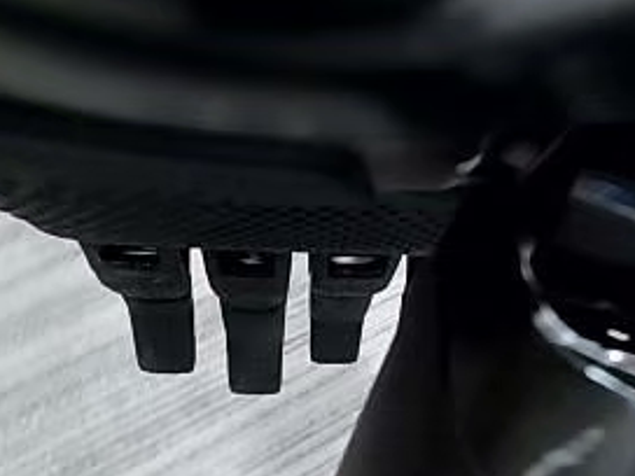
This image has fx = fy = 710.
[request] Distance from camera to point <335, 351>: does it exceed 5in? Answer in JSON.
[reply] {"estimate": true}
[request] Judging from the image, how far is point <335, 351> from point <631, 353> (inches)? Answer in JSON.
[reply] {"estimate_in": 4.9}
[request] which one closer to camera, point <50, 449> or point <631, 353>? Answer in JSON.
[reply] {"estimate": "point <631, 353>"}
[request] Find the distance between point <412, 428> and the camera. (Unit: inches) Answer in JSON.
[reply] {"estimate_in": 2.8}
[request] What's the distance to point <531, 458> from the camera position (inches)? Answer in JSON.
[reply] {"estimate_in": 2.4}
[request] what depth is point <561, 43> at
(Unit: inches) Answer in JSON.
[reply] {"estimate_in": 2.1}
[request] What is the Euclidean distance between point <50, 449> and point <531, 458> (inches)? Answer in JSON.
[reply] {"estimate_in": 21.9}
[request] Where along the depth axis is point <264, 379>, counting from the camera (inches)? Answer in JSON.
[reply] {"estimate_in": 7.6}
